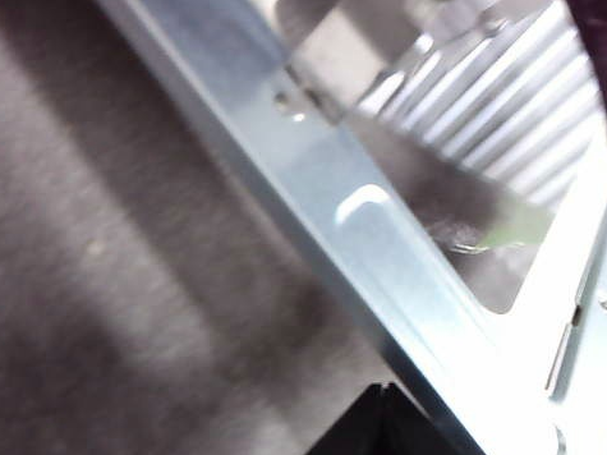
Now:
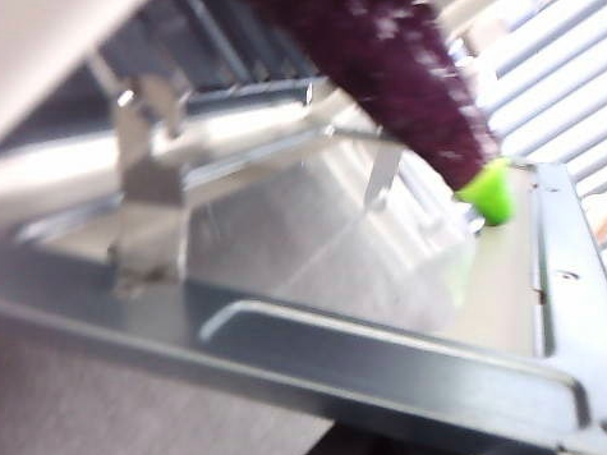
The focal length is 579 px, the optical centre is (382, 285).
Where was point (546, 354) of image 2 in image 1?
moved
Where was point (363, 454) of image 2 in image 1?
on the gripper
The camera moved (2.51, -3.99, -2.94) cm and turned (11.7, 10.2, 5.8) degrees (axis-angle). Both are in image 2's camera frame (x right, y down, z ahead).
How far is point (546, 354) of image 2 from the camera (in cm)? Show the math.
Same point in image 1: it moved, so can't triangulate
Depth ≈ 11.9 cm
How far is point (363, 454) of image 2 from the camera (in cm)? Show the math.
Same point in image 1: it moves with the camera, so can't triangulate
Depth ≈ 9.7 cm
